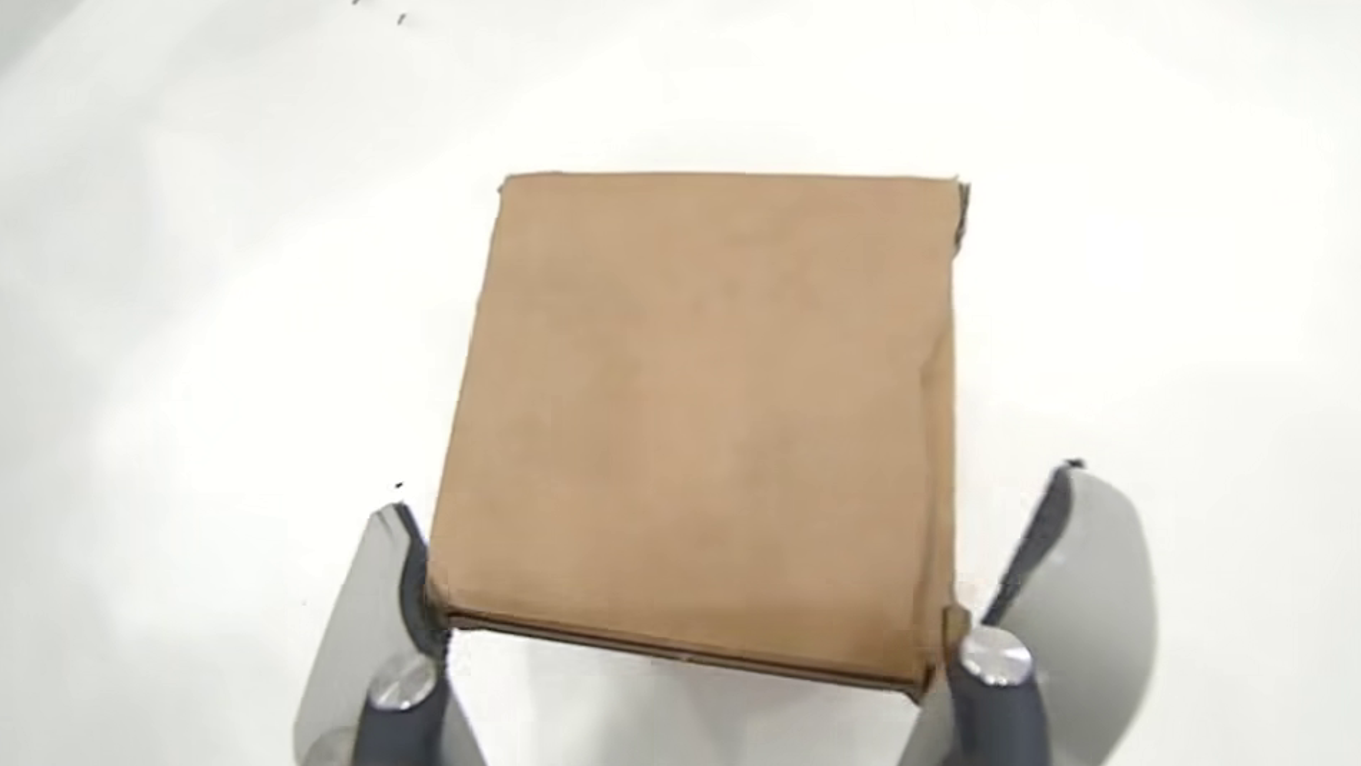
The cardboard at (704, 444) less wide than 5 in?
Yes.
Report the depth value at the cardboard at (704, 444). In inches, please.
Roughly 4.1 in.
